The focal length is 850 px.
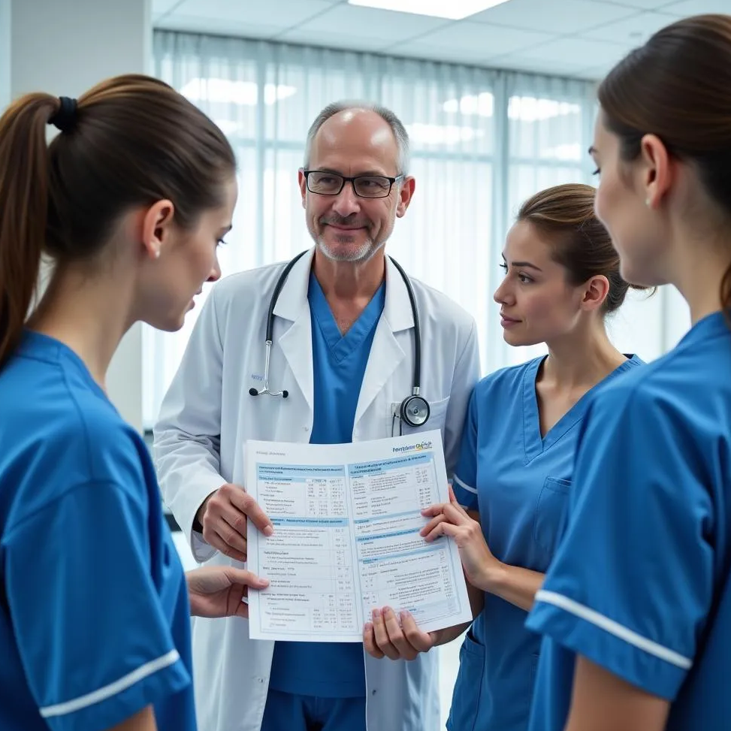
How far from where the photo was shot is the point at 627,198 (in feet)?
2.80

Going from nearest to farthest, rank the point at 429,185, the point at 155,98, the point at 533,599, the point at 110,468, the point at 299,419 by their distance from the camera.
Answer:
1. the point at 110,468
2. the point at 155,98
3. the point at 533,599
4. the point at 299,419
5. the point at 429,185

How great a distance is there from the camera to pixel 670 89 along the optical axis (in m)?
0.78

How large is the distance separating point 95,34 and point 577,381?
2.97 metres

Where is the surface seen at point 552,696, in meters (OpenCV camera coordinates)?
(0.18, 0.32, 0.84)

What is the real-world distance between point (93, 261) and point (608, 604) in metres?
0.60

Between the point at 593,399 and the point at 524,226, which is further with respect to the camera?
the point at 524,226

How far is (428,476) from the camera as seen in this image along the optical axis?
4.65ft

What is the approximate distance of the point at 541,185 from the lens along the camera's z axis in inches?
228

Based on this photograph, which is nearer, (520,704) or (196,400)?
(520,704)

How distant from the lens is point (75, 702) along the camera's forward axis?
2.41 feet

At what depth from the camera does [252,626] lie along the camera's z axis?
50.8 inches

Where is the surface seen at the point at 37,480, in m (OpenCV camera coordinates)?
(-0.28, 0.10, 0.72)

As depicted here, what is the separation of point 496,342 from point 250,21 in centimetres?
250

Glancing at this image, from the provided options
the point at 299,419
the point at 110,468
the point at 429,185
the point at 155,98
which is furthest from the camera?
the point at 429,185

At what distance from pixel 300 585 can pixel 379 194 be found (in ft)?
2.63

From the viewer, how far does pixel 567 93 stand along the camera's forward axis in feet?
19.0

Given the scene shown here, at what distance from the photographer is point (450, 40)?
476cm

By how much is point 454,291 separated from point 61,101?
4.68 meters

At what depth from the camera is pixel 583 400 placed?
147 centimetres

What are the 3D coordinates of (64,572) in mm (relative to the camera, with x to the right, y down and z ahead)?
(-255, 175, 722)

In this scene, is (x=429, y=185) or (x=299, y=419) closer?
(x=299, y=419)

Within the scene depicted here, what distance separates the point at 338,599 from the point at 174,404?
1.90ft
